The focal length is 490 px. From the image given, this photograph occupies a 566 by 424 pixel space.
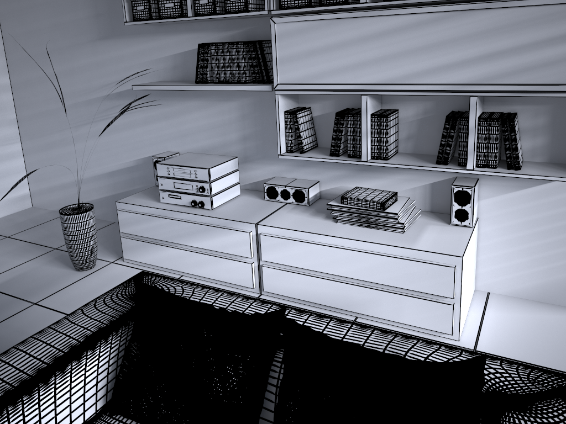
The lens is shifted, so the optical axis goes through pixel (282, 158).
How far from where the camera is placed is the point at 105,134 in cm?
404

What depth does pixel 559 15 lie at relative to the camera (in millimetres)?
2096

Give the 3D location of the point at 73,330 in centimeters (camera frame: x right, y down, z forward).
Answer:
(-71, 58, 165)

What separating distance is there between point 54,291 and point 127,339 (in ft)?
5.32

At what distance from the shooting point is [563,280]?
8.58 feet

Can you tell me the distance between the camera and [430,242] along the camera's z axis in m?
2.46

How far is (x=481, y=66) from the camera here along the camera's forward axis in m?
2.29

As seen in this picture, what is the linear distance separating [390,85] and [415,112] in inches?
13.9

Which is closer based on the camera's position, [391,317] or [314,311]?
[391,317]

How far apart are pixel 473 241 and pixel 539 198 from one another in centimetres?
41

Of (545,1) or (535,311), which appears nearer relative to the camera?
(545,1)

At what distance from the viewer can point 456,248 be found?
93.7 inches

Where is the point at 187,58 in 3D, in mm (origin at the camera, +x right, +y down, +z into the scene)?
(-678, -709, 3462)

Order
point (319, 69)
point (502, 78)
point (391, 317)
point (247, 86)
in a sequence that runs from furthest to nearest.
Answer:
1. point (247, 86)
2. point (319, 69)
3. point (391, 317)
4. point (502, 78)

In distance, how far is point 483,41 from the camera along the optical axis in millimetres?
2261

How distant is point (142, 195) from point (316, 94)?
1.44 metres

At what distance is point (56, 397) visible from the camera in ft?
4.89

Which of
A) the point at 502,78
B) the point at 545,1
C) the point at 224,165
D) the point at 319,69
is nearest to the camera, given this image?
the point at 545,1

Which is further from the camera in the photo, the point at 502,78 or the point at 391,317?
the point at 391,317

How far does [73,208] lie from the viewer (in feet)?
10.8

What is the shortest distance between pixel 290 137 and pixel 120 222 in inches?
53.0

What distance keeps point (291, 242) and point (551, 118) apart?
1.49m

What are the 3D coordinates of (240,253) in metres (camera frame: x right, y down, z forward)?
(-0.25, 0.57, 2.89)
